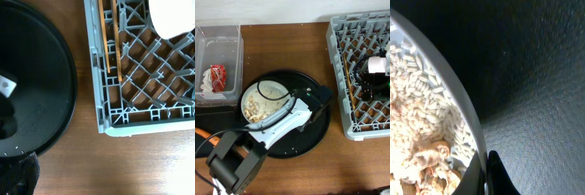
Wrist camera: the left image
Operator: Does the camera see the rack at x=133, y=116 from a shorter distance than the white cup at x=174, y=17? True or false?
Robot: false
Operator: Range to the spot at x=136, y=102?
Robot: Close to 37.3 centimeters.
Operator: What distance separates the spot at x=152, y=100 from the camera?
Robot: It's roughly 36.0 centimeters from the lens.
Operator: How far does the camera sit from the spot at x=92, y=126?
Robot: I'd estimate 40.1 centimeters.
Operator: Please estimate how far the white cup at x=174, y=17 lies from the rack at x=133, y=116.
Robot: The distance is about 20.6 centimeters.
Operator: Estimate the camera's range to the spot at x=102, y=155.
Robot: Depth: 40.3 centimeters.
